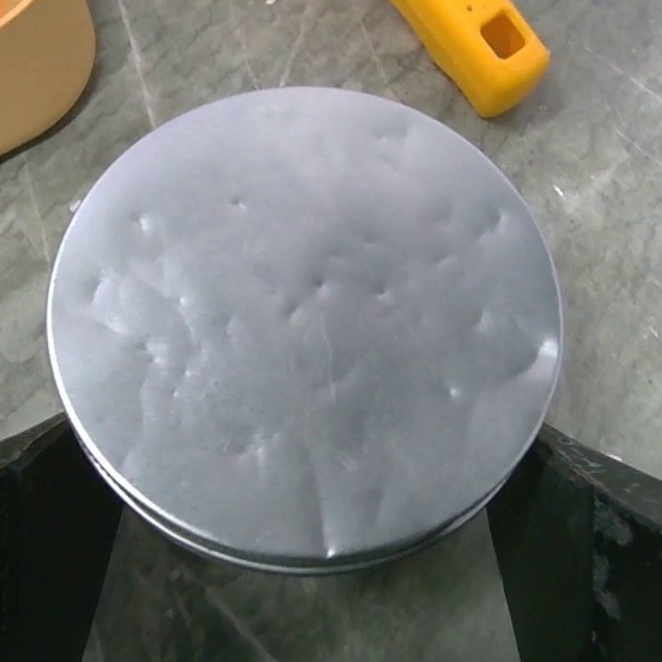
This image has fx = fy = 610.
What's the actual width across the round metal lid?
7.8 cm.
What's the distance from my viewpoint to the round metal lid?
9.4 cm.
